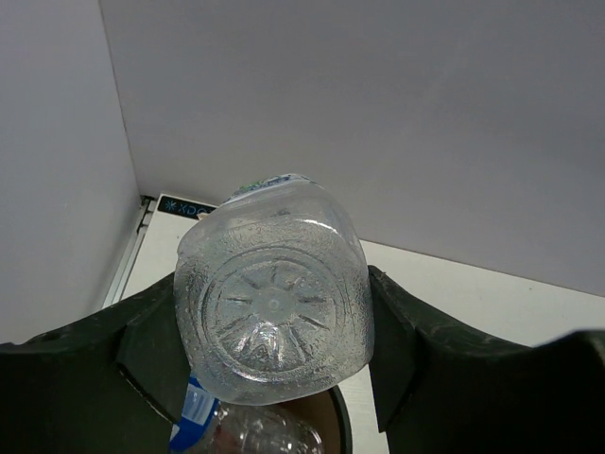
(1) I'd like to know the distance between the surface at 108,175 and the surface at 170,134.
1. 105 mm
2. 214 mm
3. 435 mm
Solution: 1
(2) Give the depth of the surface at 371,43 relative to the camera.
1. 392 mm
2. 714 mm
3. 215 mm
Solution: 1
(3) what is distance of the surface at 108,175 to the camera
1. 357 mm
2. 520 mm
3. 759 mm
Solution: 2
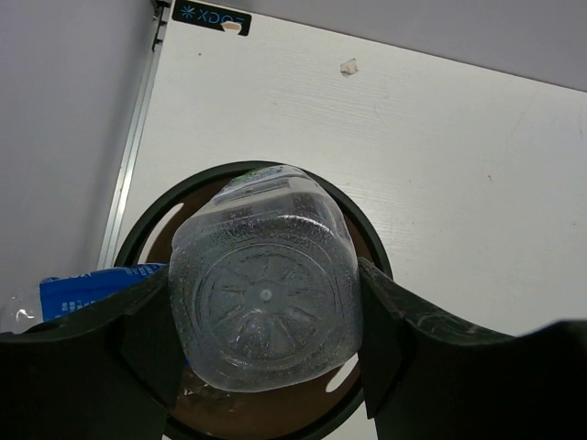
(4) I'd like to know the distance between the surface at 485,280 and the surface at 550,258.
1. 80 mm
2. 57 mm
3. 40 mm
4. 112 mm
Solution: 4
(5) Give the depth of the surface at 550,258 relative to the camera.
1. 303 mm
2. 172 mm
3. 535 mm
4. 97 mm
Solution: 3
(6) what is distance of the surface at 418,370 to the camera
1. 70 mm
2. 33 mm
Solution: 1
